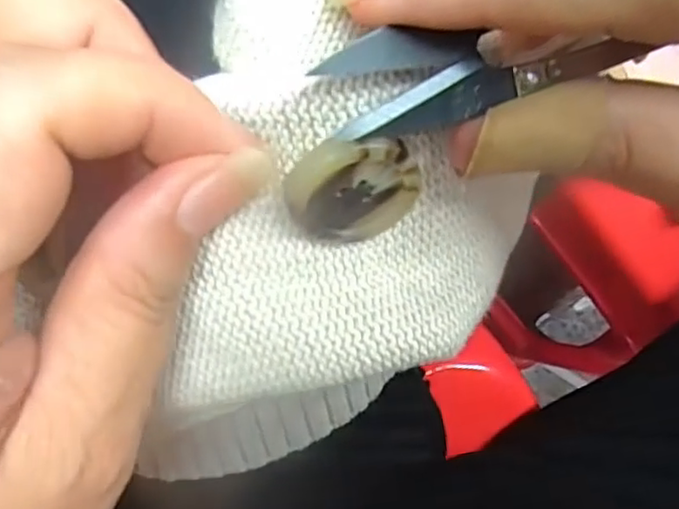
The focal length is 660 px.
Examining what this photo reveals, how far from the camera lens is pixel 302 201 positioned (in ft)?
0.41

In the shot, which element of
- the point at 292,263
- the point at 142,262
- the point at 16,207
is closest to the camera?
the point at 16,207

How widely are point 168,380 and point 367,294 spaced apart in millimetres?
45

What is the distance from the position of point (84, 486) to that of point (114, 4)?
0.08 meters

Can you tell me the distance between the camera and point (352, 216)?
132 millimetres

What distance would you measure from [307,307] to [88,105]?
0.06 metres

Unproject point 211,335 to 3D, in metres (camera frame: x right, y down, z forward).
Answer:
(-0.025, 0.016, 0.130)

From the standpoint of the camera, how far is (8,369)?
9.7 cm

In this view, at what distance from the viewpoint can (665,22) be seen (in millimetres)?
98

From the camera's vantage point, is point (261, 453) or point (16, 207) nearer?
point (16, 207)

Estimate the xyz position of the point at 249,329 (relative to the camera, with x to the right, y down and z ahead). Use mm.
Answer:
(-18, 15, 129)

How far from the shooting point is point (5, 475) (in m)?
0.10

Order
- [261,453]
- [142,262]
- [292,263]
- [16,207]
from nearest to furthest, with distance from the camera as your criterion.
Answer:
[16,207], [142,262], [292,263], [261,453]

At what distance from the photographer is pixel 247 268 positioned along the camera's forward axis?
0.425 ft

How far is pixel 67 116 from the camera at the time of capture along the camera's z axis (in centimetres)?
9.1

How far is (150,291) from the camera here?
110 millimetres

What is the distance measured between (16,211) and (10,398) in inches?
1.17

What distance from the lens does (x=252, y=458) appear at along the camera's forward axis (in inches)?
8.31

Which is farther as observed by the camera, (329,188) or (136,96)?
(329,188)

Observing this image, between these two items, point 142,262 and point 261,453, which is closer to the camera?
point 142,262

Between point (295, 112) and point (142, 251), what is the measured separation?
0.04 meters

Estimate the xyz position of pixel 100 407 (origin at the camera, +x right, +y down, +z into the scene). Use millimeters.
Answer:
(-39, 25, 107)

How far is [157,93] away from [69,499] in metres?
0.07
